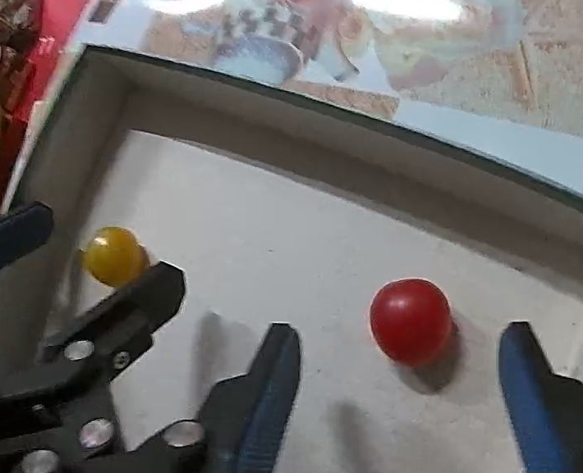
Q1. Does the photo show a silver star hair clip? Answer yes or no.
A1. no

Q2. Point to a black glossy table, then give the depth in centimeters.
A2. not in frame

